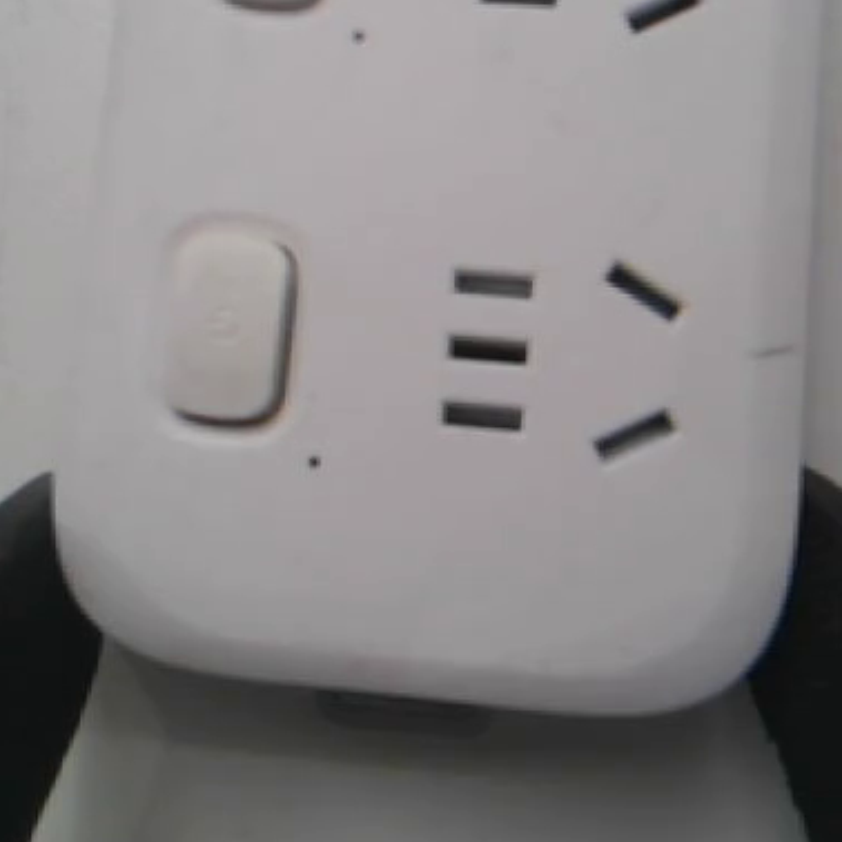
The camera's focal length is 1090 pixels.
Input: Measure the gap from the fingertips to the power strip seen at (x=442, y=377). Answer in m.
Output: 0.032 m
